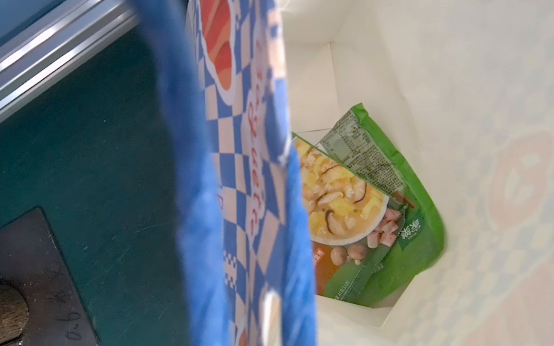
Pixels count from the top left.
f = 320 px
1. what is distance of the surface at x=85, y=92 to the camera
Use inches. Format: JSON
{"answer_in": 13}
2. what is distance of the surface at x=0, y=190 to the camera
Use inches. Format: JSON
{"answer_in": 12}
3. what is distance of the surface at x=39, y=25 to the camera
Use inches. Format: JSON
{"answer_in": 10}
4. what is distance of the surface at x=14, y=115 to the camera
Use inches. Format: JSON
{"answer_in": 13}
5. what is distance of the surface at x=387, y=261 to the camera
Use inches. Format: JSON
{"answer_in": 11}
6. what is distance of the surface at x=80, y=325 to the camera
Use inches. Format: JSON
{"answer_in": 12}
